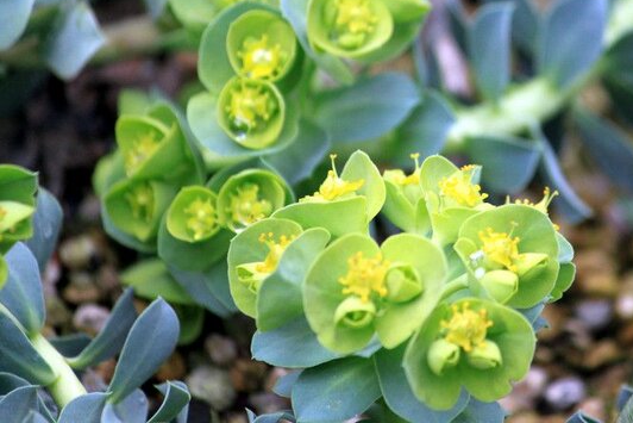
breadth of the flower cluster near (406, 278): 2 in
farther from lens, the blue-green leaf near (144, 349) or the small pebble near (212, 386): The small pebble
distance between the green leaf near (367, 107) and the flower cluster near (406, 278): 3 in
the flower cluster near (406, 278) distance from viewpoint: 11 in
the green leaf near (367, 107) camera distance: 14 in
